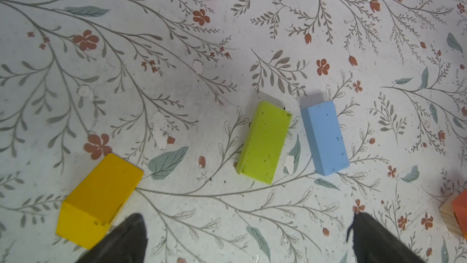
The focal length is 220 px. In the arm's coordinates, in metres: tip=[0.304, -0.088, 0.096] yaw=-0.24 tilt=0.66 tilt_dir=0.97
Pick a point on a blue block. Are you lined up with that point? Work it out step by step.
Blue block: at (321, 122)
Where the gripper would land if lowered straight down: (219, 182)
Offset right in the image ≈ 0.090 m
Offset up in the image ≈ 0.048 m
Image right, in the arm's axes = (cos(yaw), sin(yaw)) = (cos(-0.24), sin(-0.24)) = (0.971, -0.238)
Image up, in the arm's axes = (-sin(yaw), cos(yaw)) = (0.238, 0.971)
Move = offset right · image right + offset up · image up = 0.090 · (0.971, -0.238) + 0.048 · (0.238, 0.971) = (0.099, 0.025) m
Target = tip + move = (0.304, -0.088) + (0.099, 0.025) = (0.403, -0.063) m
Distance to move = √(0.099² + 0.025²) = 0.102 m
Lined up (within 0.02 m)? 0.102 ≥ 0.02, so no
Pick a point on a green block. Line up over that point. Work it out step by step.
Green block: at (260, 155)
Where the gripper would land if lowered straight down: (219, 182)
Offset right in the image ≈ 0.031 m
Offset up in the image ≈ 0.021 m
Image right, in the arm's axes = (cos(yaw), sin(yaw)) = (cos(-0.24), sin(-0.24)) = (0.971, -0.238)
Image up, in the arm's axes = (-sin(yaw), cos(yaw)) = (0.238, 0.971)
Move = offset right · image right + offset up · image up = 0.031 · (0.971, -0.238) + 0.021 · (0.238, 0.971) = (0.035, 0.013) m
Target = tip + move = (0.304, -0.088) + (0.035, 0.013) = (0.339, -0.075) m
Distance to move = √(0.035² + 0.013²) = 0.037 m
Lined up to begin with (within 0.02 m)? 0.037 ≥ 0.02, so no
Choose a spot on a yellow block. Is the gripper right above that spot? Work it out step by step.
Yellow block: at (92, 204)
Where the gripper would land if lowered straight down: (219, 182)
Offset right in the image ≈ -0.083 m
Offset up in the image ≈ -0.003 m
Image right, in the arm's axes = (cos(yaw), sin(yaw)) = (cos(-0.24), sin(-0.24)) = (0.971, -0.238)
Image up, in the arm's axes = (-sin(yaw), cos(yaw)) = (0.238, 0.971)
Move = offset right · image right + offset up · image up = -0.083 · (0.971, -0.238) + (-0.003) · (0.238, 0.971) = (-0.081, 0.017) m
Target = tip + move = (0.304, -0.088) + (-0.081, 0.017) = (0.223, -0.071) m
Distance to move = √((-0.081)² + 0.017²) = 0.083 m
Lined up (within 0.02 m)? 0.083 ≥ 0.02, so no
